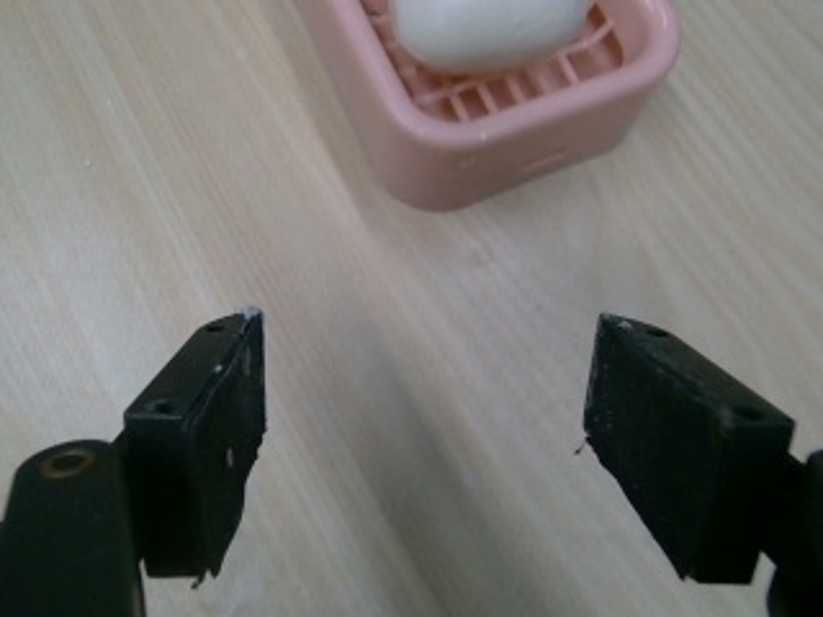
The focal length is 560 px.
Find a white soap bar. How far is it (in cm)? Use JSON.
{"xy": [466, 34], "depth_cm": 13.3}
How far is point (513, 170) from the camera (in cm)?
15.5
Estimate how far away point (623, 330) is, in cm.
8.9
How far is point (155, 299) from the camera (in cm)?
15.8
